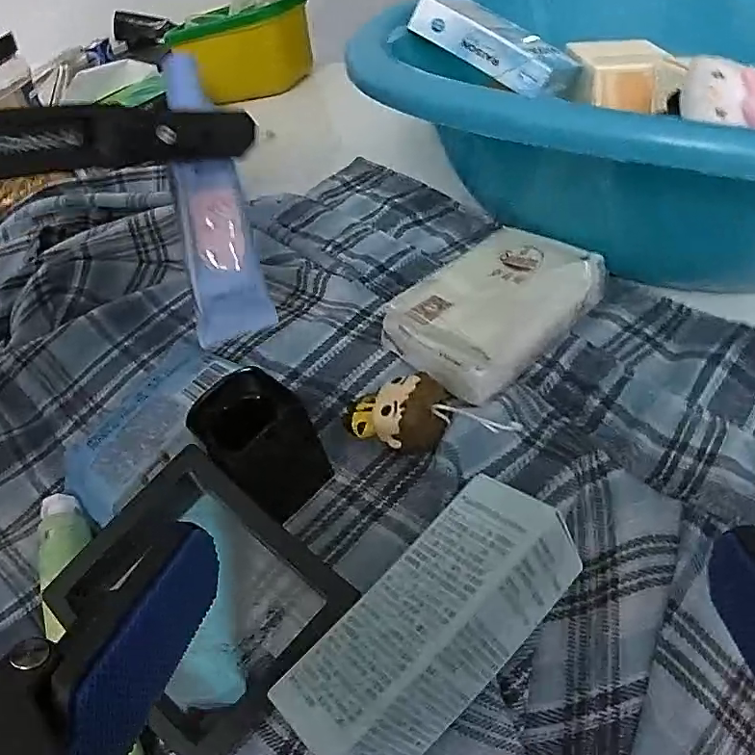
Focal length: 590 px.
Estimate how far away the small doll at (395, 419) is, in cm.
19.9
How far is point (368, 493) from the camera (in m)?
0.190
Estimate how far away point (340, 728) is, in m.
0.107
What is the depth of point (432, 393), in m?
0.196
